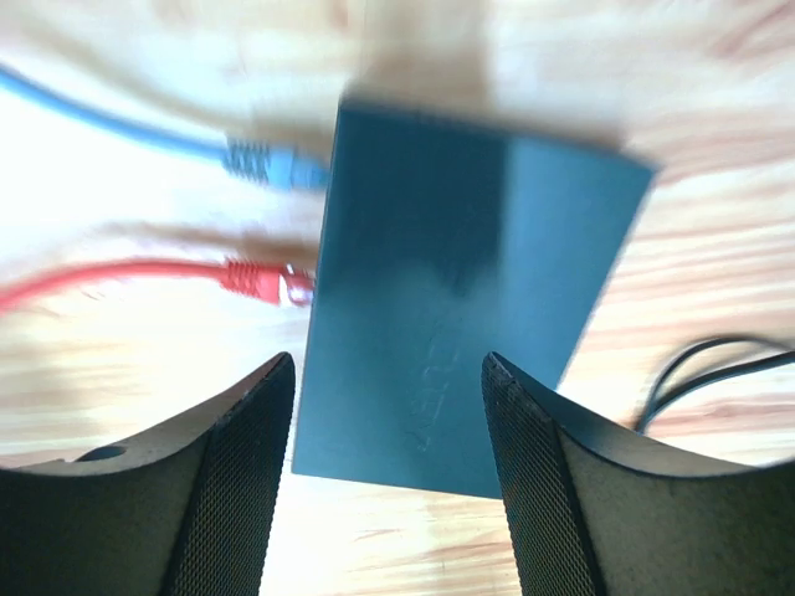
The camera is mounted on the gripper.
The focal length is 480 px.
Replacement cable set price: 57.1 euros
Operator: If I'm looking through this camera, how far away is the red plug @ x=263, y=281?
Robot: Around 174 millimeters.
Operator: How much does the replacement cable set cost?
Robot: 57.1 euros
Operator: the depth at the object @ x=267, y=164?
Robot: Depth: 152 millimeters.
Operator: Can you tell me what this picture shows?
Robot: A dark teal, flat-topped object sits on a pale wood-grain surface with a blue cable and a red cable ending at its left side, a black cable off to the right, and two dark ridged gripper fingers in the foreground.
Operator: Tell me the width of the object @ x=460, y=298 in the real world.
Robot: Something like 97 millimeters.
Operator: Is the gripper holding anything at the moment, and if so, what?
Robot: Nothing, it appears; the fingers are apart
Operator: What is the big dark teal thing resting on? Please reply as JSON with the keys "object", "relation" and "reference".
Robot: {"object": "dark teal flat-topped object", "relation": "on", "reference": "wood-grain surface"}
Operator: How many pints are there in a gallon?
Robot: 8 pints
